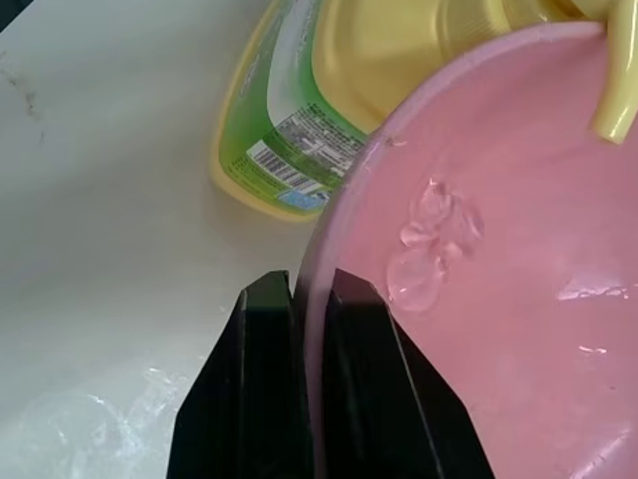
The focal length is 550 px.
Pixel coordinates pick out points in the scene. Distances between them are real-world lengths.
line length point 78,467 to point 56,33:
184 mm
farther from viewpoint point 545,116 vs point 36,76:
point 36,76
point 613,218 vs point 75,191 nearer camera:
point 613,218
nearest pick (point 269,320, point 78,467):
point 269,320
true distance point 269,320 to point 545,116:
82 mm
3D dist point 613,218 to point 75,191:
198 mm
